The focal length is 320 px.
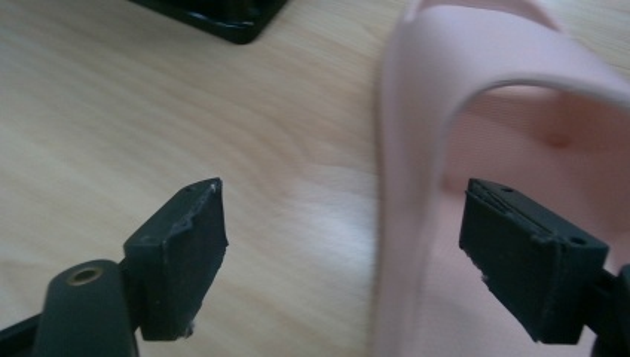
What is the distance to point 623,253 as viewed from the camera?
0.490 ft

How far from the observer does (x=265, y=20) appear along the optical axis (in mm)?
217

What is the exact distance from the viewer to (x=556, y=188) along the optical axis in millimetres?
165

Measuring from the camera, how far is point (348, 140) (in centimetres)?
18.4

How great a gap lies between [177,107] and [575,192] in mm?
223

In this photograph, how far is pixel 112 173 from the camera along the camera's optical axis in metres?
0.175

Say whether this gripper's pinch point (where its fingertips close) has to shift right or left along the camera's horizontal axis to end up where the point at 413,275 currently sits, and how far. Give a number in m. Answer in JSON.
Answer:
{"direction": "right", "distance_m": 0.034}

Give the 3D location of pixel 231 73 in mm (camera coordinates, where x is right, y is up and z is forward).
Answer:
(-53, 67, 206)

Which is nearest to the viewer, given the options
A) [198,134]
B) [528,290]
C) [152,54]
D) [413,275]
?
[528,290]

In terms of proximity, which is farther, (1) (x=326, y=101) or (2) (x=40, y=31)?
(2) (x=40, y=31)

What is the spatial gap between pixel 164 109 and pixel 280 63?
77mm

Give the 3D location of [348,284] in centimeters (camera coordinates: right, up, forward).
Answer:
(1.6, -5.0, 15.0)

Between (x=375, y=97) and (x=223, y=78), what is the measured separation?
0.314ft

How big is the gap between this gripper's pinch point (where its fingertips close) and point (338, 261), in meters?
0.054

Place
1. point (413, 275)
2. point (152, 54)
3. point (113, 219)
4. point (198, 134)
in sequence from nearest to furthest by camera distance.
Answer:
point (413, 275), point (113, 219), point (198, 134), point (152, 54)

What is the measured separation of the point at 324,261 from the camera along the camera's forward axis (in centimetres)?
15.5

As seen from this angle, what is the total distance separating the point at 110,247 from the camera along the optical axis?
0.518 ft

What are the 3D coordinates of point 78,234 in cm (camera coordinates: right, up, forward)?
(-11.8, -2.8, 16.0)

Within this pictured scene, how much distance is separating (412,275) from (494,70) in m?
0.087

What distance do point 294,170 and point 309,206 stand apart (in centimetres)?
2.2

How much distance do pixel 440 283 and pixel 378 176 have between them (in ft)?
0.199

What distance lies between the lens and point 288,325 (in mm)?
143

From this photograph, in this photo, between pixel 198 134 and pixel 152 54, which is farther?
pixel 152 54

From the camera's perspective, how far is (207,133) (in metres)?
0.186

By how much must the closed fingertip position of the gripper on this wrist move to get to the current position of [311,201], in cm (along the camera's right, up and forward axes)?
(-1.0, -0.6, 5.6)

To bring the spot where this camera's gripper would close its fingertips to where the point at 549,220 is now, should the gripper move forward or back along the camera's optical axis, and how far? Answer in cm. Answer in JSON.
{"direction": "back", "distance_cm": 4.1}

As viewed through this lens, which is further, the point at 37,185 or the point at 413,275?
the point at 37,185
